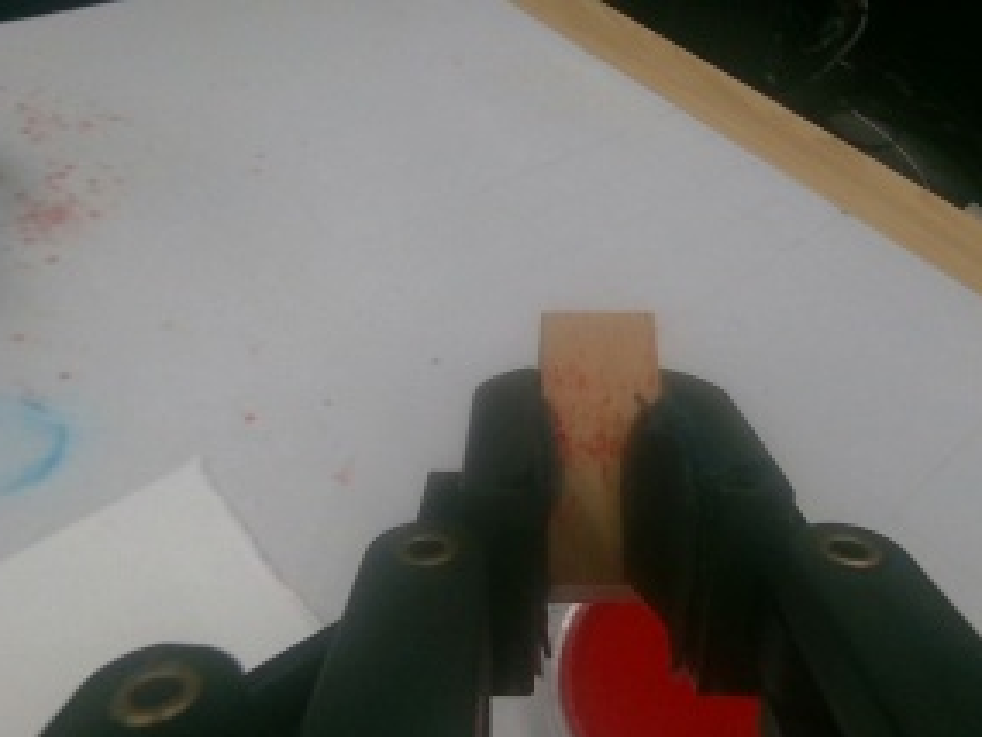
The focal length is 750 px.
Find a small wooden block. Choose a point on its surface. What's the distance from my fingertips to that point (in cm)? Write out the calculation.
Where the fingertips would meet: at (592, 456), depth ≈ 11.2 cm
Small wooden block: at (597, 442), depth ≈ 9.5 cm
Forward = object depth - fingertip depth = 9.5 - 11.2 = -1.7 cm
Right of the fingertips ≈ -0.1 cm
Down from the fingertips ≈ -0.3 cm
Straight-line distance = √(forward² + right² + down²) = √((-1.7)² + (-0.1)² + (-0.3)²) = 1.7 cm
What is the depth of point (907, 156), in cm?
167.3
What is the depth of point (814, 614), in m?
0.064
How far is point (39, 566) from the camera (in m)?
0.228
